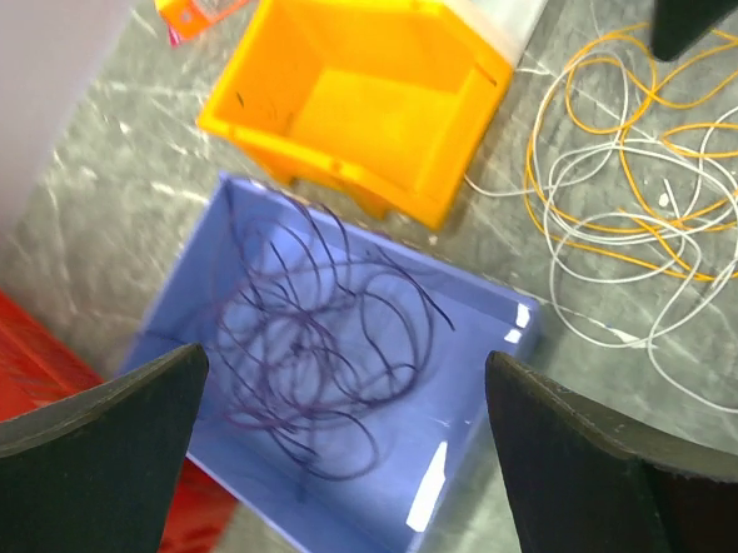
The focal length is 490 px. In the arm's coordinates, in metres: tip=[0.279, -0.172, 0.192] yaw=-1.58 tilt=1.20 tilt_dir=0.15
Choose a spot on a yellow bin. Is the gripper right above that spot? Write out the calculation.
Yellow bin: at (368, 99)
Where the gripper would land: (462, 405)
Offset right in the image: about -0.061 m
Offset up in the image: about 0.239 m
Image right, in the arm's axes = (cos(yaw), sin(yaw)) = (cos(-1.58), sin(-1.58)) = (-0.009, -1.000)
Image up, in the arm's axes = (-sin(yaw), cos(yaw)) = (1.000, -0.009)
Move = offset right * image right + offset up * image up = -0.061 * (-0.009, -1.000) + 0.239 * (1.000, -0.009) = (0.240, 0.059) m
Target = tip + move = (0.279, -0.172) + (0.240, 0.059) = (0.519, -0.113) m
Length of the move = sqrt(0.240^2 + 0.059^2) = 0.247 m
Lined up (within 0.02 m)? 0.247 >= 0.02, so no
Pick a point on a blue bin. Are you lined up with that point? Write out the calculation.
Blue bin: at (362, 526)
Where the gripper would land: (462, 405)
Offset right in the image: about -0.066 m
Offset up in the image: about -0.074 m
Image right, in the arm's axes = (cos(yaw), sin(yaw)) = (cos(-1.58), sin(-1.58)) = (-0.009, -1.000)
Image up, in the arm's axes = (-sin(yaw), cos(yaw)) = (1.000, -0.009)
Move = offset right * image right + offset up * image up = -0.066 * (-0.009, -1.000) + (-0.074) * (1.000, -0.009) = (-0.073, 0.067) m
Target = tip + move = (0.279, -0.172) + (-0.073, 0.067) = (0.206, -0.105) m
Length of the move = sqrt((-0.073)^2 + 0.067^2) = 0.099 m
Lined up (within 0.02 m)? 0.099 >= 0.02, so no
